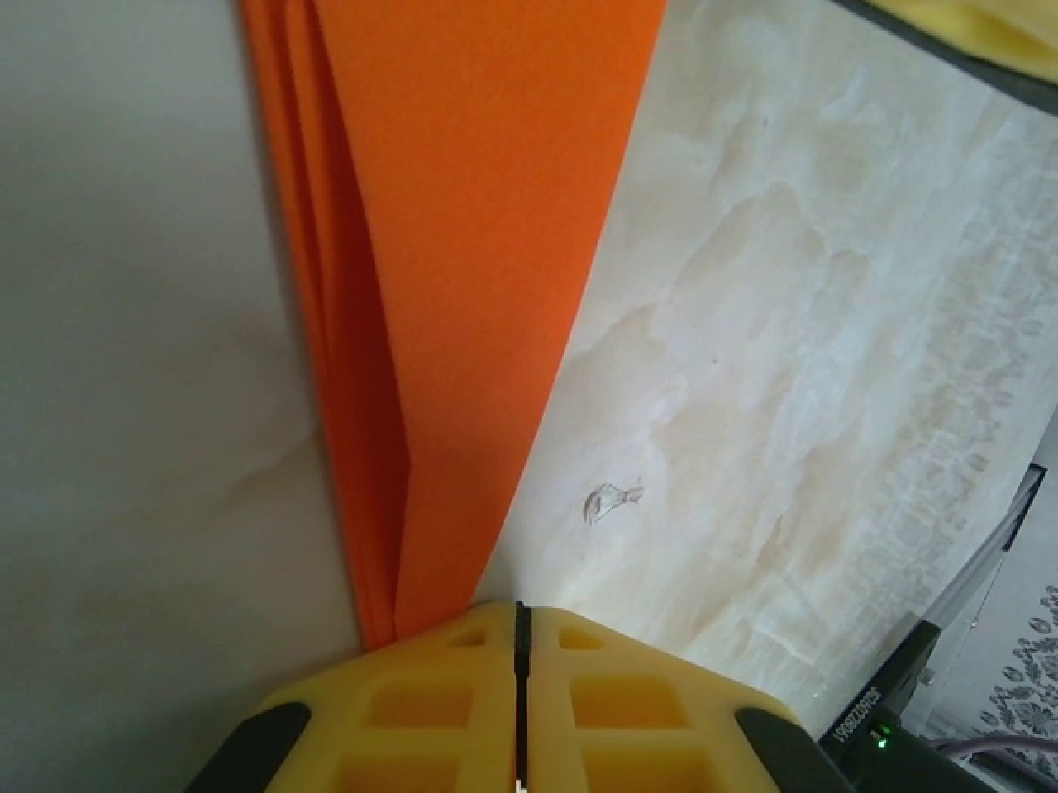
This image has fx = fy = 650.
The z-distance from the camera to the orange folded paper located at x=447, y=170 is 5.9cm.
